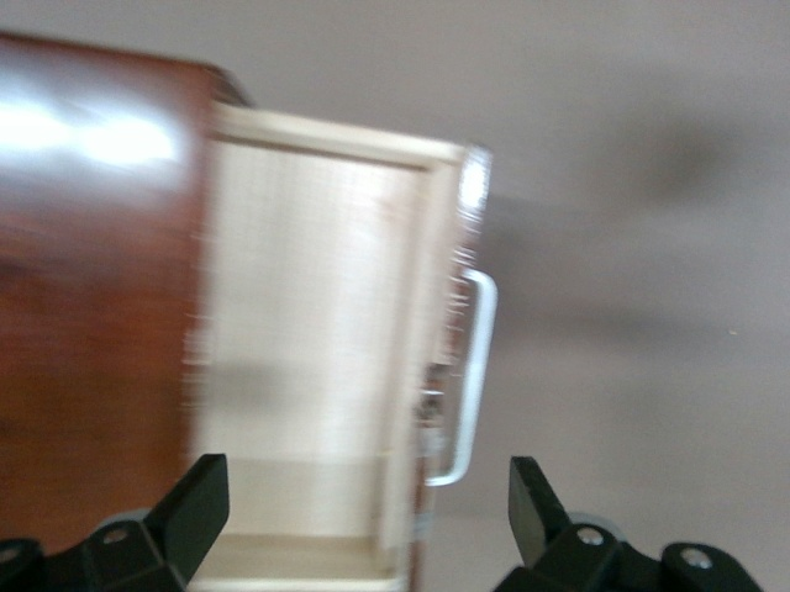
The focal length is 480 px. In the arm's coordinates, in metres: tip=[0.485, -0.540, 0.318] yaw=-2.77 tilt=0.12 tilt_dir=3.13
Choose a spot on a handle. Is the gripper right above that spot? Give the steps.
Handle: pixel (484, 284)
Going straight down, the gripper lands at: (356, 352)
Offset right in the image: about 0.134 m
Offset up in the image: about 0.034 m
Image right, in the arm's axes = (cos(yaw), sin(yaw)) = (cos(-2.77), sin(-2.77)) = (-0.932, -0.363)
Image up, in the arm's axes = (-sin(yaw), cos(yaw)) = (0.363, -0.932)
Move = offset right * image right + offset up * image up = 0.134 * (-0.932, -0.363) + 0.034 * (0.363, -0.932) = (-0.113, -0.080) m
Goal = tip + move = (0.485, -0.540) + (-0.113, -0.080) = (0.372, -0.620) m
Length of the move = sqrt((-0.113)^2 + (-0.080)^2) = 0.138 m
Lined up (within 0.02 m)? 0.138 >= 0.02, so no
